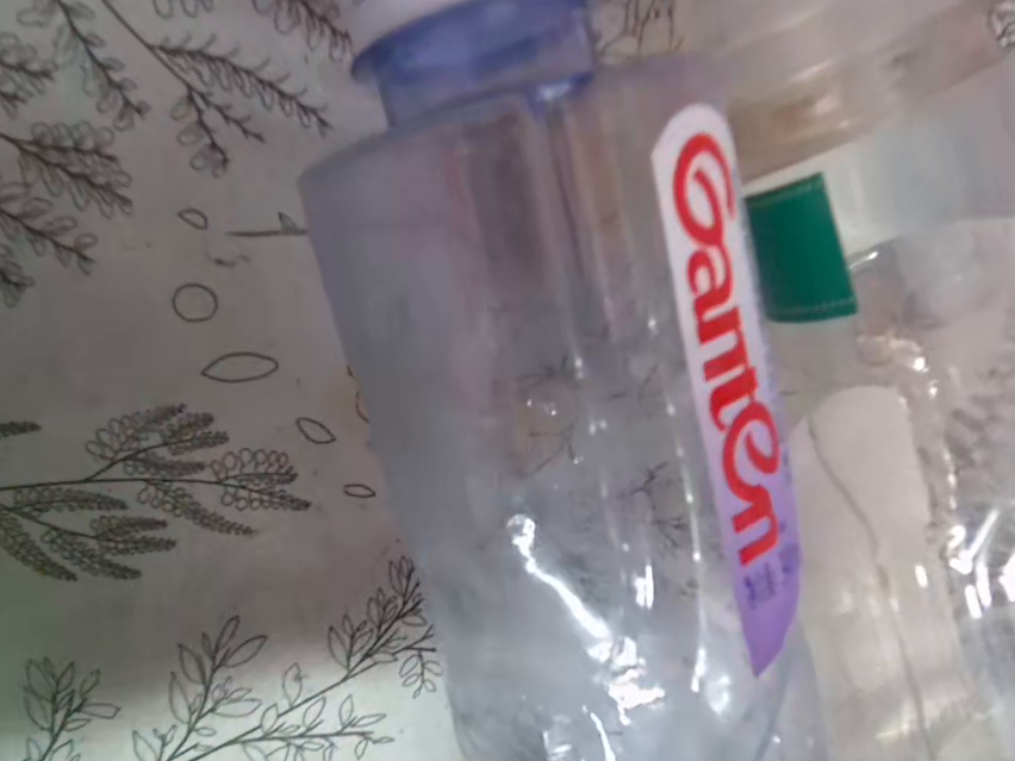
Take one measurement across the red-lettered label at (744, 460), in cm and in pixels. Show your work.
True size ≈ 6.3 cm
Edge pixels: (684, 109), (777, 652)
Size in the image = √((777 - 684)² + (652 - 109)²) = 551 px
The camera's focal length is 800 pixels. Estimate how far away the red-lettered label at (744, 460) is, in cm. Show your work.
Depth = focal length · true size / size in the image = 800 · 6.3 / 551 = 9.1 cm
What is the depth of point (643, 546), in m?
0.10
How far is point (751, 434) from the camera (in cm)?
9.7
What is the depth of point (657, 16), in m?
0.14
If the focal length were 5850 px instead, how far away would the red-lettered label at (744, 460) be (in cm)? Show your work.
Depth = focal length · true size / size in the image = 5850 · 6.3 / 551 = 66.9 cm
